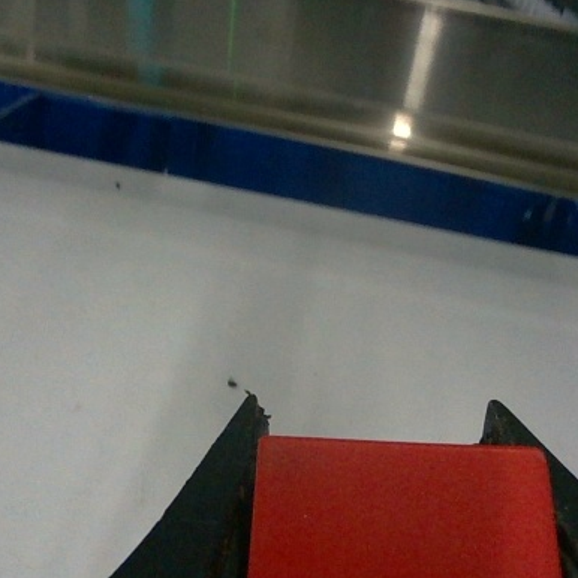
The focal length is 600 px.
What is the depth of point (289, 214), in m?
0.47
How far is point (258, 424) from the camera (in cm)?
8.4
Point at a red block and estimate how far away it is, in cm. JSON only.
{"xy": [381, 535], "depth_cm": 6.7}
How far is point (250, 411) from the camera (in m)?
0.09
